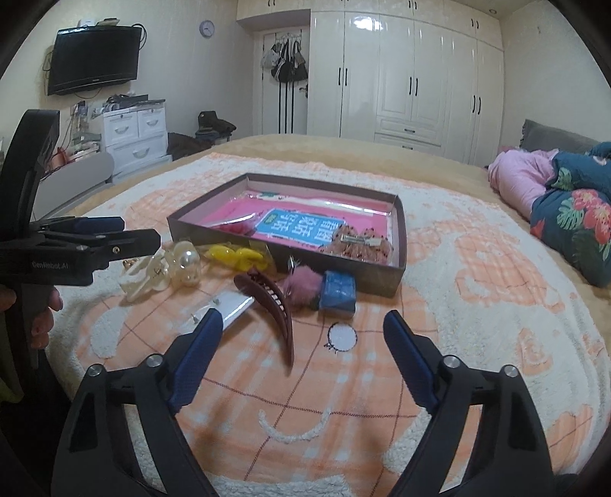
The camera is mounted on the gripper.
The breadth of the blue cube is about 3.0 cm.
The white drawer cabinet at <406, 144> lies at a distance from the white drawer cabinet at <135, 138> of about 262.4 cm.
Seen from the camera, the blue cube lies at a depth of 19.9 cm.
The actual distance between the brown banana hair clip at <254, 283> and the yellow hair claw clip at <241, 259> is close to 4.2 cm.
